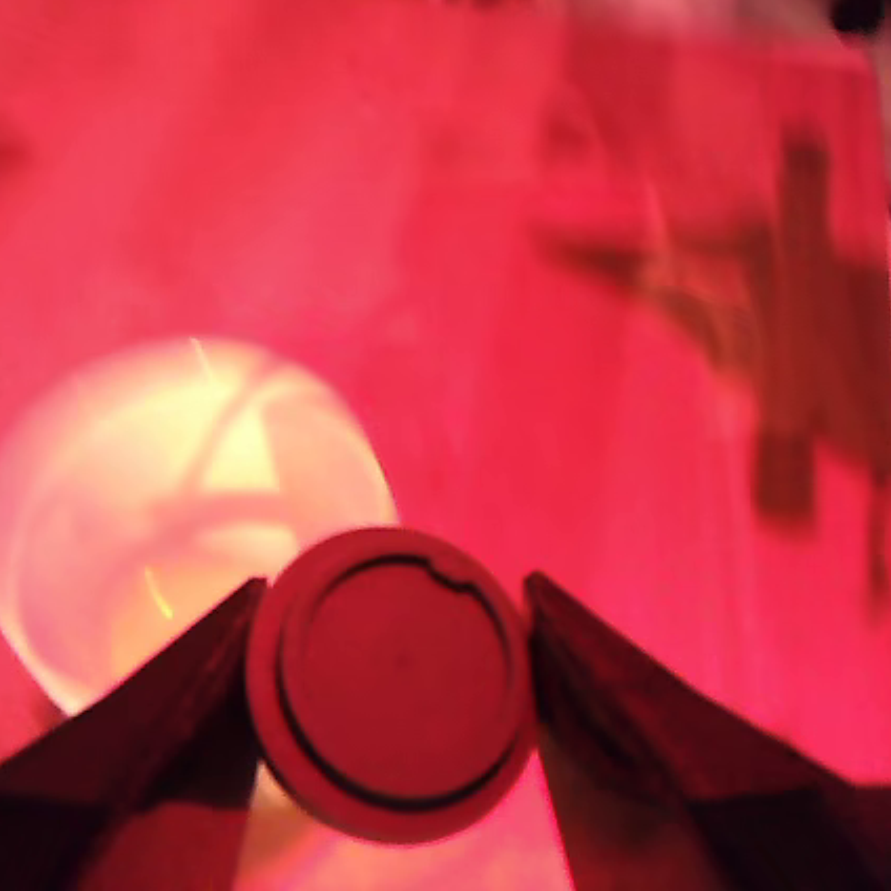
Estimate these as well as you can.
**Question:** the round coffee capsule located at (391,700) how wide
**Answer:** 3.3 centimeters.

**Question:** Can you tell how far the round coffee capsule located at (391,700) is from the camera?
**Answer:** 11.0 centimeters.

